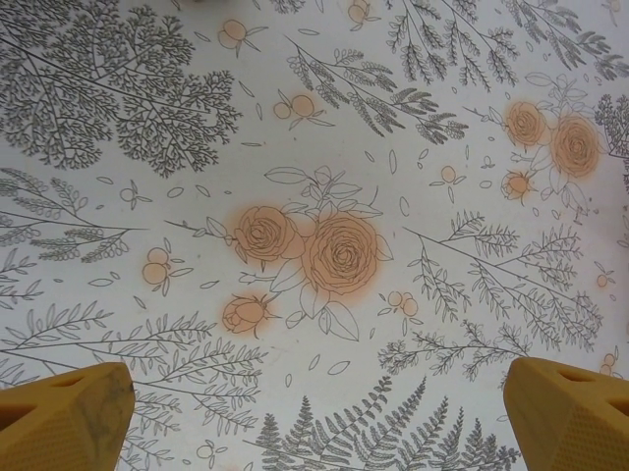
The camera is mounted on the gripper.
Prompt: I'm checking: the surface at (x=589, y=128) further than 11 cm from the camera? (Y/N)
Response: Y

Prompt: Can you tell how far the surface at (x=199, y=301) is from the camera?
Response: 18 cm

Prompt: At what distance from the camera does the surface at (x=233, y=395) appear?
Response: 18 cm

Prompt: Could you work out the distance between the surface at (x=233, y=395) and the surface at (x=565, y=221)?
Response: 22 cm

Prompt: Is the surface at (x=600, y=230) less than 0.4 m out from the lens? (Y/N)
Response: Y

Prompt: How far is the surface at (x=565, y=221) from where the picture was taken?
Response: 24 cm

